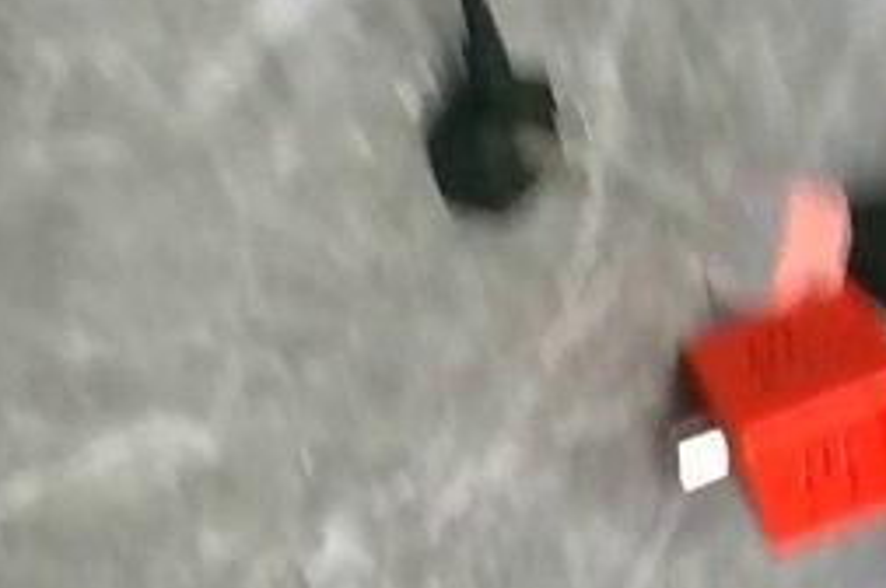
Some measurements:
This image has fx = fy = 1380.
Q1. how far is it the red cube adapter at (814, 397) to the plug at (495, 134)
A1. 16 cm

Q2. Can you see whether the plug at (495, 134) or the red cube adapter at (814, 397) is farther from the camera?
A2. the red cube adapter

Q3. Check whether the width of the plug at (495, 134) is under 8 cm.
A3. yes

